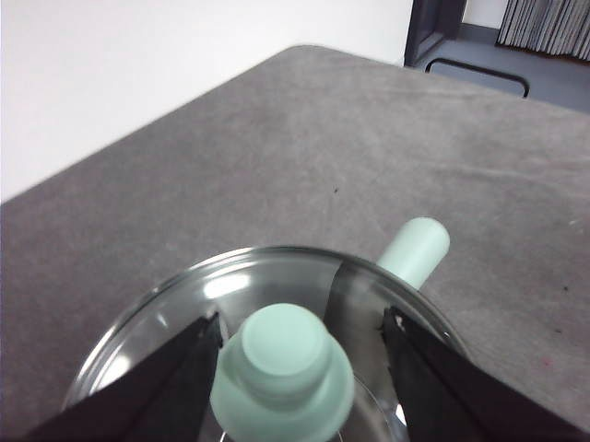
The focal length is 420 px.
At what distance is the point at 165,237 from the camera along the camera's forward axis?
419 millimetres

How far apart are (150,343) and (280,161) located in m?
0.361

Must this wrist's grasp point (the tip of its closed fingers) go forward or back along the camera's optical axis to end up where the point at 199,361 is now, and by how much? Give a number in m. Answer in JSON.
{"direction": "back", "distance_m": 0.020}

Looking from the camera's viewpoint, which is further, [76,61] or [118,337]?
[76,61]

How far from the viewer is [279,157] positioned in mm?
525

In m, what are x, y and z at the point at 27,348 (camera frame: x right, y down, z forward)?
(-0.213, 0.099, 0.326)

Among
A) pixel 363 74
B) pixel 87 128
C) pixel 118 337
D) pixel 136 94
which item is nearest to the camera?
pixel 118 337

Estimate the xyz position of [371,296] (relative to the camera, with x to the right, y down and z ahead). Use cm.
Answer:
(3.5, 3.8, 20.9)

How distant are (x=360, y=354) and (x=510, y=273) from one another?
25.5cm

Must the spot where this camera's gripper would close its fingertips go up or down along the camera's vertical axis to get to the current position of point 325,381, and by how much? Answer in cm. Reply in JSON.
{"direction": "down", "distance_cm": 2.4}

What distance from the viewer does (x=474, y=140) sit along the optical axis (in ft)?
1.858

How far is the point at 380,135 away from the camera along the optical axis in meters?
0.570

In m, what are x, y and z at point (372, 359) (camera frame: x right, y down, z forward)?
(0.034, 0.067, 0.204)

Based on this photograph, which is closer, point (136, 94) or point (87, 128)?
point (87, 128)

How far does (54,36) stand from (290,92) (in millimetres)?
326

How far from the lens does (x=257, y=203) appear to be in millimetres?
460

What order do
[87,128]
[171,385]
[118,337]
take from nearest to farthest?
[171,385], [118,337], [87,128]

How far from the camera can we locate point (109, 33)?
481 millimetres

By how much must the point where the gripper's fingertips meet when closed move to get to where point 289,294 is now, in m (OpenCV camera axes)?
(-0.007, 0.008, 0.094)

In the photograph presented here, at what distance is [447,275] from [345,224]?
0.113 m

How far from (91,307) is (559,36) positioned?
126.53 inches

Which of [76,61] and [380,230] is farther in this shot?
[76,61]

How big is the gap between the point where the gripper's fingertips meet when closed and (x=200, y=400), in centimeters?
3.5

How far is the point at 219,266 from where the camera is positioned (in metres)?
0.212

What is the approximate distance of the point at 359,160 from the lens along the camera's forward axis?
525 millimetres

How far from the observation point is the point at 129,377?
0.281 ft
